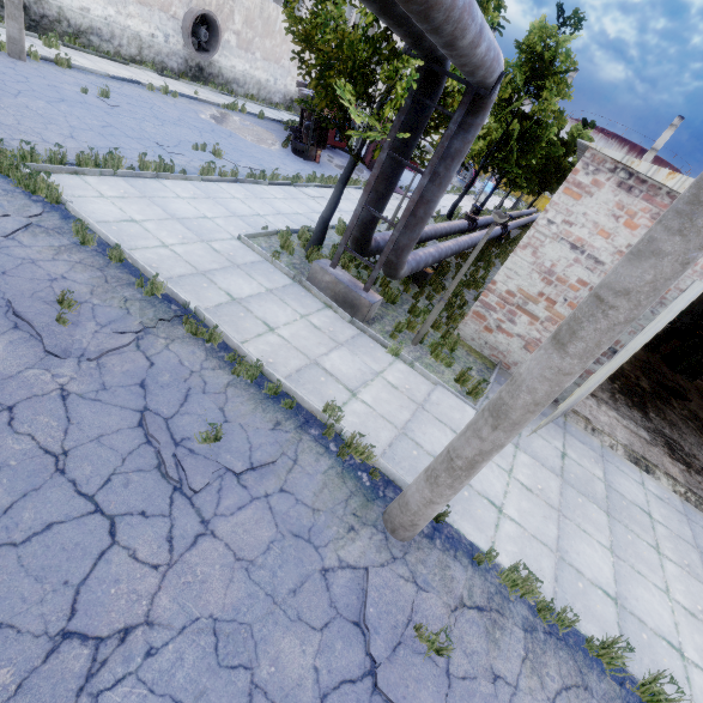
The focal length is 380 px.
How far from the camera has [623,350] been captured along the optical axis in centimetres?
694

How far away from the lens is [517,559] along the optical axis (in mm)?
5480

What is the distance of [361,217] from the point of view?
8.83 m

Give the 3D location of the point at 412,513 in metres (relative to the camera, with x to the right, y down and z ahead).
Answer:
(0.73, 1.96, 4.58)

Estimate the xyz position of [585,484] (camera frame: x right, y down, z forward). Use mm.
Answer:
(4702, 2698, 7772)

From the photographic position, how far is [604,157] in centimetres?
813

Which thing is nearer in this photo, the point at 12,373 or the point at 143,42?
the point at 12,373

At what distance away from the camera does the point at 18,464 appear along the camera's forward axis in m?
3.65

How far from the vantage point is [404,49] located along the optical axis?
27.5ft

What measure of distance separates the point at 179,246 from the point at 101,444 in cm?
518

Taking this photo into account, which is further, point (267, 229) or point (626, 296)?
point (267, 229)

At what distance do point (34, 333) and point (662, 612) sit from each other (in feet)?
32.7

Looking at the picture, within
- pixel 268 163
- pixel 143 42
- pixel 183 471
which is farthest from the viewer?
pixel 143 42

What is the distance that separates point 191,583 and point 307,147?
19.7 m

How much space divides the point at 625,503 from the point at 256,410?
7.70 meters

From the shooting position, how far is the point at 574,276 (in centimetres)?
901

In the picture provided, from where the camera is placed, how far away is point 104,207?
7.99 metres

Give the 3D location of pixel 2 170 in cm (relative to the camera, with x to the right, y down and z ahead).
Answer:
(-668, -345, 728)

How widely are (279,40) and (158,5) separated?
906 centimetres

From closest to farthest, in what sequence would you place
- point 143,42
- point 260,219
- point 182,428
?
point 182,428 → point 260,219 → point 143,42

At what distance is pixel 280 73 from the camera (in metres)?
27.8

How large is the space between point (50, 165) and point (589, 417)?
1397cm
